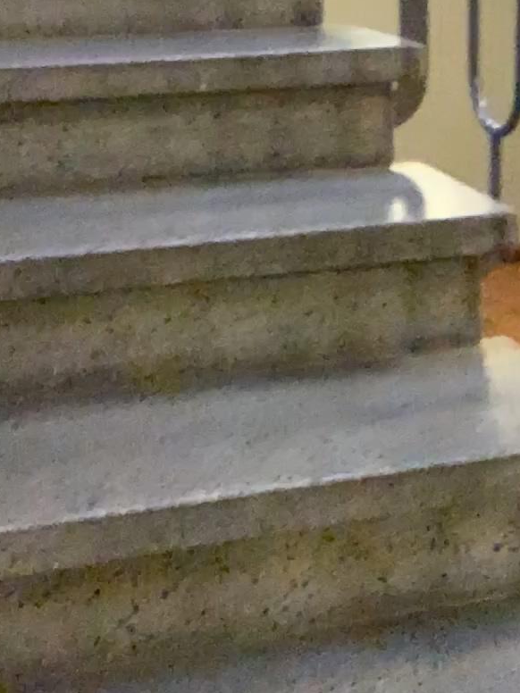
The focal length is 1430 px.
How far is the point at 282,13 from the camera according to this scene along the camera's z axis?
206cm

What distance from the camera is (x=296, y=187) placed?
5.86 ft

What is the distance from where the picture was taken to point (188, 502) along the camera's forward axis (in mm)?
1320

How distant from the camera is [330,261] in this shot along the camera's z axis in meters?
1.62

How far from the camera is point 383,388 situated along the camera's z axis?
1559 millimetres

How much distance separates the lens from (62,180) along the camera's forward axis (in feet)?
6.00

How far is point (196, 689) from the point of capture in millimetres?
1324

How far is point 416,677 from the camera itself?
4.34ft

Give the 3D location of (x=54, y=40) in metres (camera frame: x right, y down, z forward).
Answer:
(-0.29, -0.43, 1.99)

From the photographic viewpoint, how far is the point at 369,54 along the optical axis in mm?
1850
